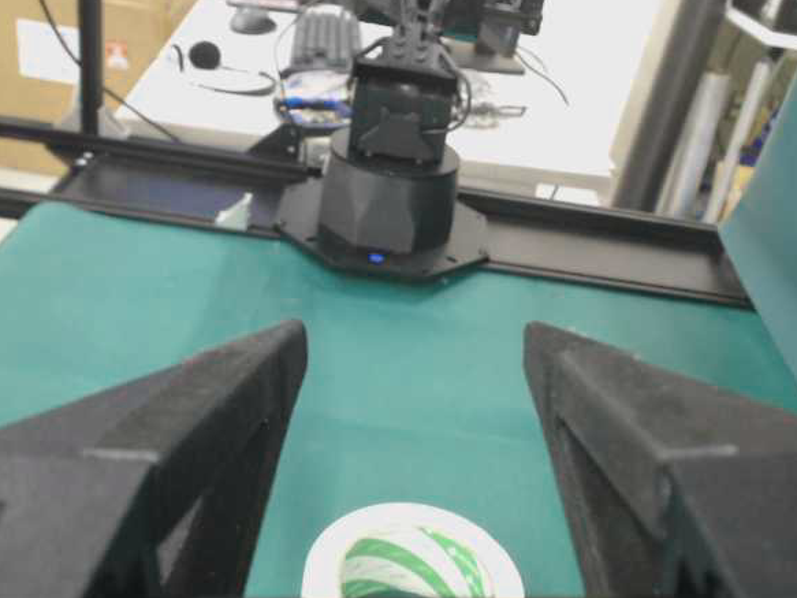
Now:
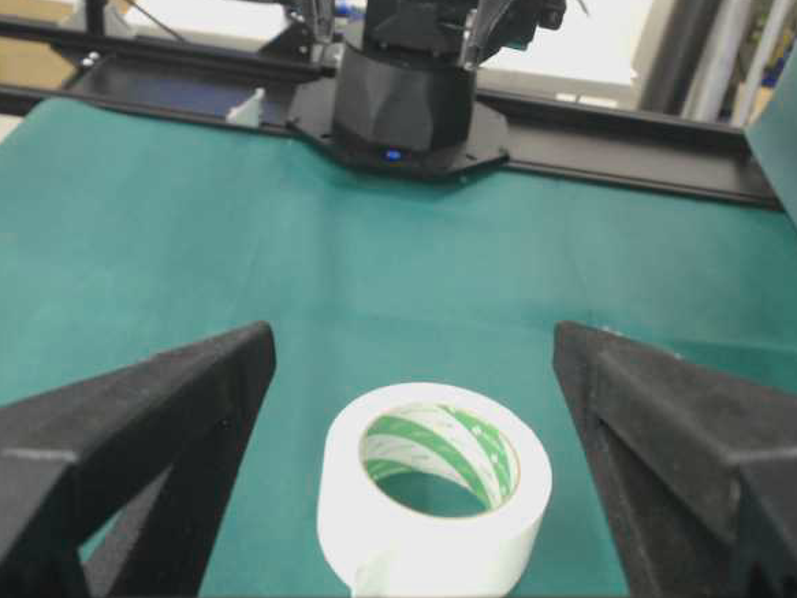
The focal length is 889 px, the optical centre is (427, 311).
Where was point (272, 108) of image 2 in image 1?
[260, 210]
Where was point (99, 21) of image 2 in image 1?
[93, 122]
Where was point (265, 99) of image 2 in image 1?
[254, 201]
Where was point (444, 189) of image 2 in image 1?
[425, 292]
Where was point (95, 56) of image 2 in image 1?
[88, 156]
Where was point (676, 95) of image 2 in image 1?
[656, 173]
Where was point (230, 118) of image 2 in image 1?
[219, 221]
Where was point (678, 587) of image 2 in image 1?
on the gripper
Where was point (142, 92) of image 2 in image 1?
[134, 193]
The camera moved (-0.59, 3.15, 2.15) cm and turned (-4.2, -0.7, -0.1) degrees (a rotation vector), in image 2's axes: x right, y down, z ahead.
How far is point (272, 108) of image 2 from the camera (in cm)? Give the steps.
Same point in image 1: (260, 210)
Lens distortion: small
Corrected for the turn = (260, 210) rotated by (4.2, 0.7, 0.1) degrees = (270, 143)
Shift in y = 143 − 108 = 35 px
Pixels from centre = 143 − 311 = -168 px
Depth = (focal length × move down − pixels from centre × move ahead) / shift = (889 × 3.15 − (-168) × 2.15) / 35 = (2800.35 − (-361.2)) / 35 = 3161.55 / 35 = 90.3 cm
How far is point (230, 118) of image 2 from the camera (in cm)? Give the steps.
Same point in image 1: (219, 221)
Lens distortion: small
Corrected for the turn = (219, 221) rotated by (4.2, 0.7, 0.1) degrees = (229, 155)
Shift in y = 155 − 118 = 37 px
Pixels from centre = 155 − 311 = -156 px
Depth = (focal length × move down − pixels from centre × move ahead) / shift = (889 × 3.15 − (-156) × 2.15) / 37 = (2800.35 − (-335.4)) / 37 = 3135.75 / 37 = 84.8 cm
